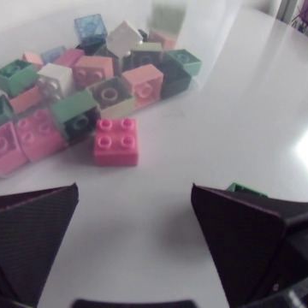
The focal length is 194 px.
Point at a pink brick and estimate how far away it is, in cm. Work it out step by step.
Location: (117, 141)
Endpoints: (115, 119), (115, 165)
Size in the image = 165 - 119 = 46 px
Actual size ≈ 3.5 cm
Depth = focal length · actual size / size in the image = 194 · 3.5 / 46 = 14.8 cm
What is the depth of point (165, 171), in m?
0.146
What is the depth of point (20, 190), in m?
0.132
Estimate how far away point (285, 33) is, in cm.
40.8
